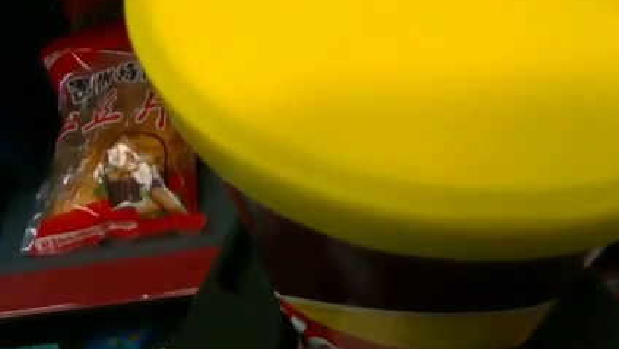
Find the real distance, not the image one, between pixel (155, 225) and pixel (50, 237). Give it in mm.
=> 113 mm
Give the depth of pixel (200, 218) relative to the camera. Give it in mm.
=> 446 mm
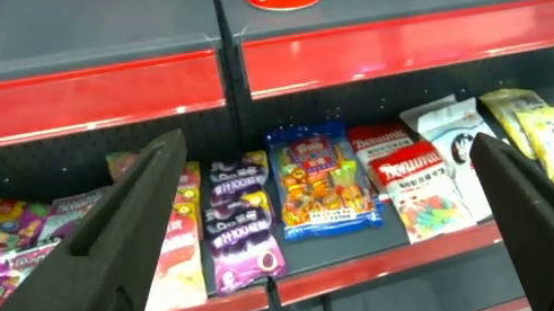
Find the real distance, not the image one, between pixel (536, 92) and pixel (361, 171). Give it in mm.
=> 509 mm
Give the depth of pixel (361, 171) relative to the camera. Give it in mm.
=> 670 mm
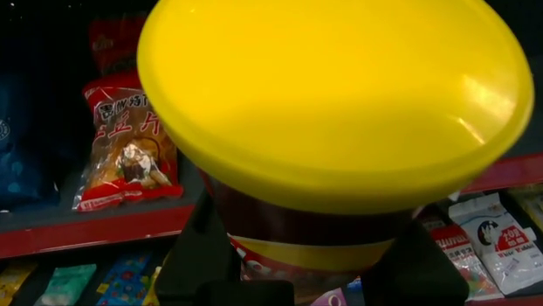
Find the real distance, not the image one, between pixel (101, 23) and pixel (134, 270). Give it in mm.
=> 668 mm
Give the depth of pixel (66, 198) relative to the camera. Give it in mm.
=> 493 mm
